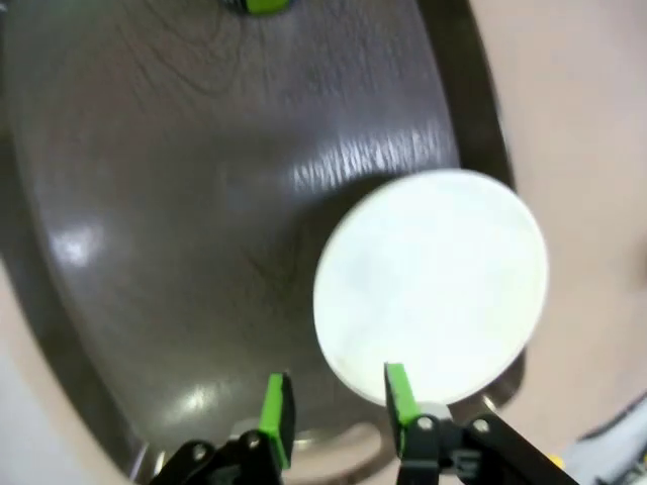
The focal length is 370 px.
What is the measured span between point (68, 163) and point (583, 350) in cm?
38.9

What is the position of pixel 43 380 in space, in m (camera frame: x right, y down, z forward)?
(-0.203, 0.096, 0.199)

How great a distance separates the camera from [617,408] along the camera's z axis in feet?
0.893

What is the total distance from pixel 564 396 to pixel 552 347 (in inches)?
2.60

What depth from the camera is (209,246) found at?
189 millimetres

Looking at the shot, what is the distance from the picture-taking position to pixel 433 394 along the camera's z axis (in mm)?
163

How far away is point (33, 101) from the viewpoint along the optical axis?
0.155m

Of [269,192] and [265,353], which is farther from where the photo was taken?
[265,353]

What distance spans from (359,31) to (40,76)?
7.34 inches

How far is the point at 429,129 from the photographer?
18.5cm

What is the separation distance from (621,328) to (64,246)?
1.405 feet

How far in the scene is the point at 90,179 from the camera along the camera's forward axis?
0.172 meters

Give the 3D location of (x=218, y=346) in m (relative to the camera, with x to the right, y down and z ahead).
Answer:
(-0.061, 0.057, 0.204)

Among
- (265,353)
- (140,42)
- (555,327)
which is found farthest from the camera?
(555,327)

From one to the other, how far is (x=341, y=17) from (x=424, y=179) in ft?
0.339

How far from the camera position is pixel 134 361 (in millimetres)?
201

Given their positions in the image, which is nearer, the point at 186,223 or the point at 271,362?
the point at 186,223

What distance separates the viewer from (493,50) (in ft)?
0.582

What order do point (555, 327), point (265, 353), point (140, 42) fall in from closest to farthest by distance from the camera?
point (140, 42), point (265, 353), point (555, 327)

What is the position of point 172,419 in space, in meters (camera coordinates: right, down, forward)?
(-0.102, 0.116, 0.214)

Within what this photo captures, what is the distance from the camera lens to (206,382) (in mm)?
209

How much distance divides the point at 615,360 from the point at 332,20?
357 millimetres
